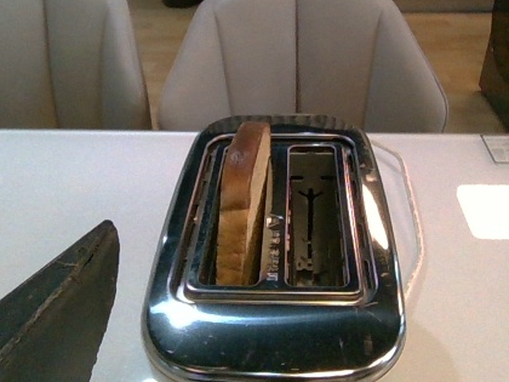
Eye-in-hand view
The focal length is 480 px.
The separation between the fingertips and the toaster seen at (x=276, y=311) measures 187 mm.
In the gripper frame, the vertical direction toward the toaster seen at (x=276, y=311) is down.
